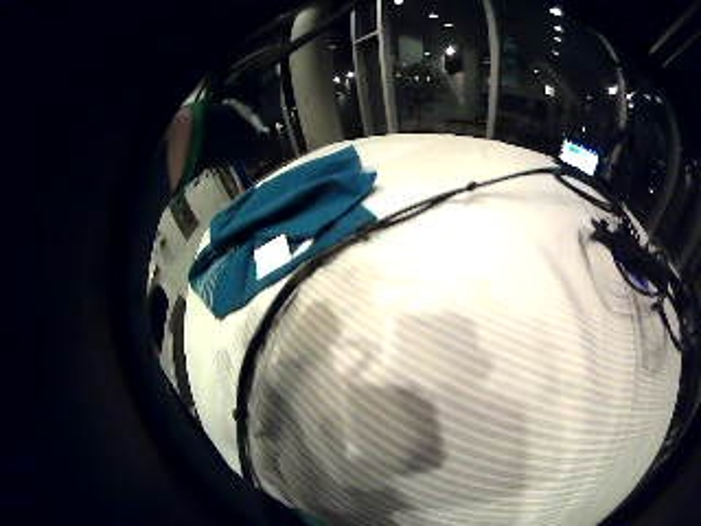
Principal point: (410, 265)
Q1. Out of point (x=393, y=334) and point (x=489, y=229), which is closer in?
A. point (x=489, y=229)
B. point (x=393, y=334)
A1. B.

Q2. how far away is point (x=375, y=404) from the camera in this shot
A. 150 mm
B. 78 mm
A2. B.

Q3. Please report the distance between the lens and point (x=331, y=338).
A. 196 mm
B. 107 mm
C. 361 mm
D. 665 mm
A3. B.

Q4. what depth is point (x=447, y=307) at
A. 64 mm
B. 117 mm
A4. B.

Q5. Who's closer to the camera, point (x=478, y=270) or point (x=496, y=391)?
A. point (x=478, y=270)
B. point (x=496, y=391)
A5. B.

